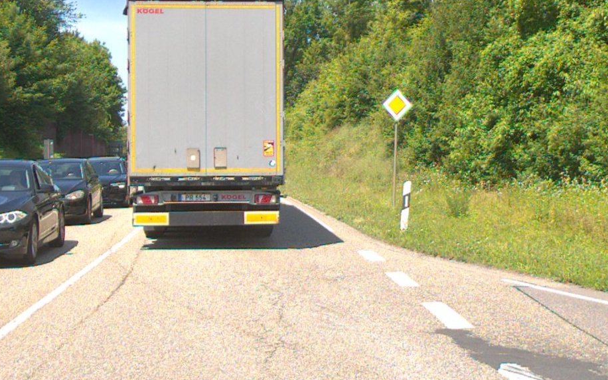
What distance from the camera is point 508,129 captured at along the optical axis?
28422 mm

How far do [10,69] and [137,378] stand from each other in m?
66.2

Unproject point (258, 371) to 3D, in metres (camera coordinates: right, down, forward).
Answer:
(-0.33, 1.26, 7.86)

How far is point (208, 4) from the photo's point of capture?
55.5ft

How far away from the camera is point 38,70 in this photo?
75.7 metres

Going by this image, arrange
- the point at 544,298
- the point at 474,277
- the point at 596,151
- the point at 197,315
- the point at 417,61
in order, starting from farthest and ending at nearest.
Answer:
the point at 417,61, the point at 596,151, the point at 474,277, the point at 544,298, the point at 197,315

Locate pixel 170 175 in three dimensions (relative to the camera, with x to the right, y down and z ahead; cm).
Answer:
(-212, -21, 1703)

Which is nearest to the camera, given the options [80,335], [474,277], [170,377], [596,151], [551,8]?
[170,377]

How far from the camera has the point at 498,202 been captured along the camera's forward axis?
25.5m

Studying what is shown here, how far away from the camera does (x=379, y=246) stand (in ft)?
61.4

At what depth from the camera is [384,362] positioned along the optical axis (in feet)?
27.6

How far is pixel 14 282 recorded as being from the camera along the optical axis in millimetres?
13548

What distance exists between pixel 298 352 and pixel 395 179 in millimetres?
29943

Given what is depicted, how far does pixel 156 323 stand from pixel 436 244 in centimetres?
795

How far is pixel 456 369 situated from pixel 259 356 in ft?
5.04

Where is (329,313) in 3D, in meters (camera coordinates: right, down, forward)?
(0.25, 1.19, 10.86)

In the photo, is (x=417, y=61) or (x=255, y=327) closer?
(x=255, y=327)

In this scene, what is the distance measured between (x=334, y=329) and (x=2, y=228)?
21.7 feet

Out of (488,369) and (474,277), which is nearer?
(488,369)

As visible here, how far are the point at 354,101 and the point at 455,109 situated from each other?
19.6 m

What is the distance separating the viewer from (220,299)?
1181 centimetres

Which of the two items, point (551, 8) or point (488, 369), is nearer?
point (488, 369)

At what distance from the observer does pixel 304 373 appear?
7.79 meters
